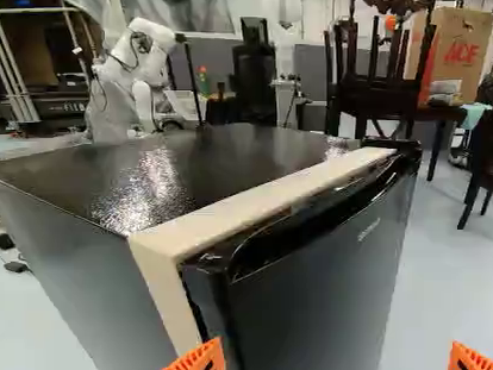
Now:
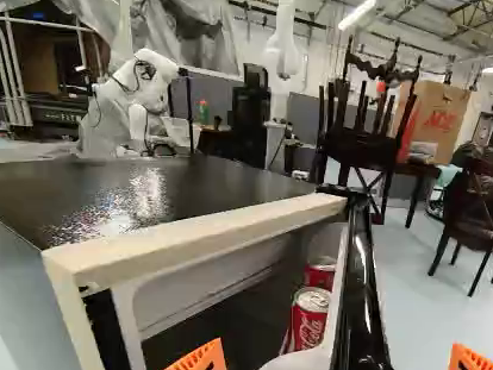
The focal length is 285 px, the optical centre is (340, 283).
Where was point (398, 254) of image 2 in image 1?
[423, 209]
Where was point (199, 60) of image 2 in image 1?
[191, 22]
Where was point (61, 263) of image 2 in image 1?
[153, 248]
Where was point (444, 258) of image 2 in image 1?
[475, 209]
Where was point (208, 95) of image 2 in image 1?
[208, 61]
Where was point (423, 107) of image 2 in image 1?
[442, 39]
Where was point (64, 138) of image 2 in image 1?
[72, 130]
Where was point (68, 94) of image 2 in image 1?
[67, 83]
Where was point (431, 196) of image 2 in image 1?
[452, 143]
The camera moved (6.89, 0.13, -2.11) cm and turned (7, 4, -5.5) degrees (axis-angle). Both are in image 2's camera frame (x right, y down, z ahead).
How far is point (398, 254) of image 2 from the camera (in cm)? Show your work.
Match in image 1: (423, 209)
Lens distortion: small
Without the rotation = (423, 209) rotated by (-7, -4, 5.5) degrees = (405, 253)
Disparity in x = 405 - 398 = 7 px, too small to triangulate
Depth ≈ 264.6 cm
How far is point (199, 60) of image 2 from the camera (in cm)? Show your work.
Match in image 1: (191, 22)
Lens distortion: too large to triangulate
Depth ≈ 333.2 cm
